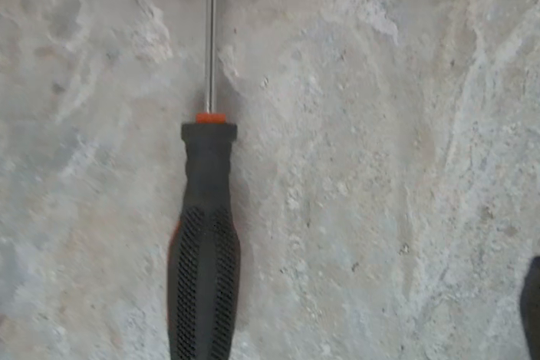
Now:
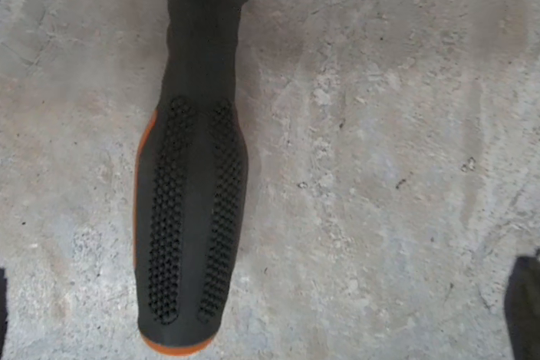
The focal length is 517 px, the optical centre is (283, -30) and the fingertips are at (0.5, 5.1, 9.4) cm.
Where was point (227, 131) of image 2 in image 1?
[225, 227]
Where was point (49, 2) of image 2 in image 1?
[111, 149]
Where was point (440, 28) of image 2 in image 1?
[372, 149]
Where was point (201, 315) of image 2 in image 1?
out of view
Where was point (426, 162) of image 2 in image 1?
[372, 249]
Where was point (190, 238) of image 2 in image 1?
[202, 302]
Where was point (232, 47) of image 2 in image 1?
[227, 170]
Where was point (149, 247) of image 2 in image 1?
[175, 311]
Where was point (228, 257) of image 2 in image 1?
[229, 316]
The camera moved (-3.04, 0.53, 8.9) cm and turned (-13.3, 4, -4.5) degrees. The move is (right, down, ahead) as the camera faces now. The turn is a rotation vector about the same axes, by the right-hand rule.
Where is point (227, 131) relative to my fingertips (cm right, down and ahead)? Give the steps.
Match in image 1: (225, 227)
Lens distortion: small
Without the rotation = (225, 227) rotated by (13.3, -4, 4.5) degrees = (180, 86)
Shift in x = 180 - 227 = -47 px
Pixels from centre = 180 - 283 = -103 px
Depth = (focal length · move right - pixels from centre · move ahead) / shift = (517 · (-3.04) - (-103) · 8.9) / (-47) = (-1571.68 - (-916.7)) / (-47) = -654.98 / (-47) = 13.9 cm
Right of the camera ≈ -1.5 cm
Down from the camera ≈ 4.0 cm
From the fingertips = (right, down, depth) - fingertips = (-1.5, 4.0, 13.9) - (0.5, 5.1, 9.4) = (-2.0, -1.1, 4.5) cm
Is that point where the fingertips would close? no
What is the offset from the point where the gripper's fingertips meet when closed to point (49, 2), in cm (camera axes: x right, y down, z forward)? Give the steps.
Match in image 1: (111, 149)
Lens distortion: small
Without the rotation = (111, 149) rotated by (13.3, -4, 4.5) degrees = (71, 11)
Shift in x = 71 - 49 = 22 px
Pixels from centre = 71 - 283 = -212 px
Depth = (focal length · move right - pixels from centre · move ahead) / shift = (517 · (-3.04) - (-212) · 8.9) / 22 = (-1571.68 - (-1886.8)) / 22 = 315.12 / 22 = 14.3 cm
Right of the camera = (x - centre x) · depth / focal length = (49 - 283) · 14.3 / 517 = -6.5 cm
Down from the camera = (y - centre y) · depth / focal length = (2 - (-30)) · 14.3 / 517 = 0.9 cm
From the fingertips = (right, down, depth) - fingertips = (-6.5, 0.9, 14.3) - (0.5, 5.1, 9.4) = (-7.0, -4.2, 4.9) cm
Is that point where the fingertips would close? no
